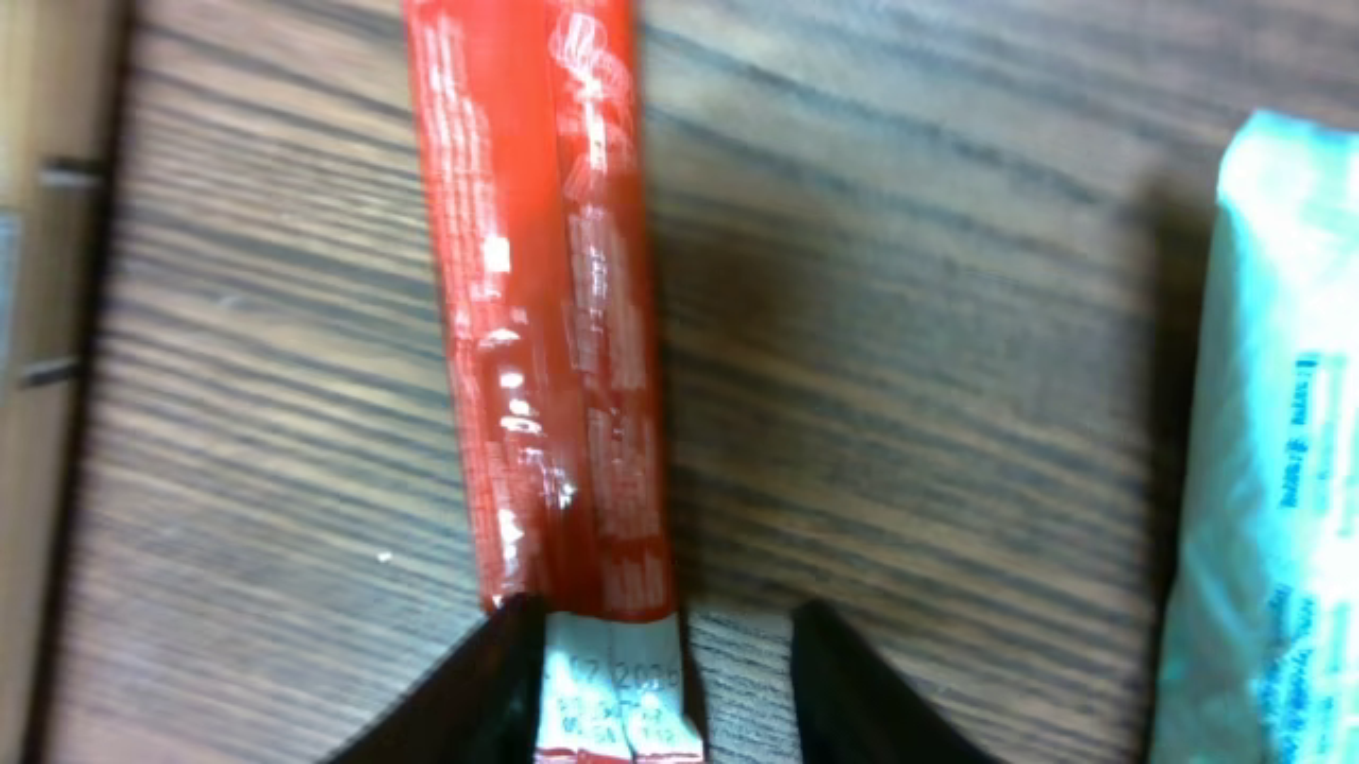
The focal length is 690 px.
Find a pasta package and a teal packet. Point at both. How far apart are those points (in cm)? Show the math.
Pasta package: pixel (521, 64), depth ≈ 8.9 cm
Teal packet: pixel (1258, 682), depth ≈ 7.8 cm
Offset across the image ≈ 11.5 cm
Depth offset = 8.9 - 7.8 = 1.1 cm
Distance = √(offset across the image² + depth offset²) = √(11.5² + 1.1²) = 11.6 cm
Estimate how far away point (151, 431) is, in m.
0.11
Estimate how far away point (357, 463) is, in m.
0.10
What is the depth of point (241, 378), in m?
0.10
